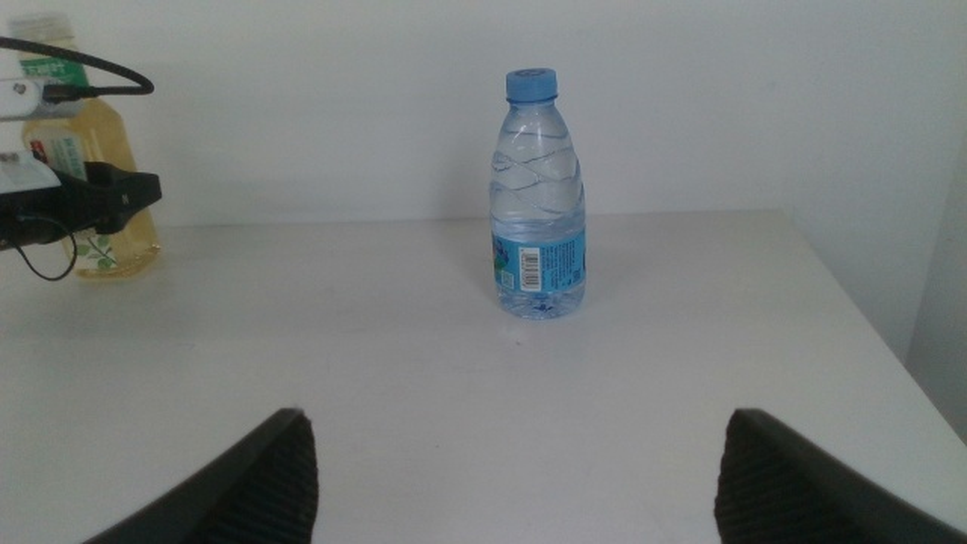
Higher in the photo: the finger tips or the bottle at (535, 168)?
the bottle at (535, 168)
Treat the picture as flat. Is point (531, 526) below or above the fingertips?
below
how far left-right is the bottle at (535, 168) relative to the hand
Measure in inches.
1.0 inches to the right
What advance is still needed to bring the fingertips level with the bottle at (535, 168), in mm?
340 millimetres
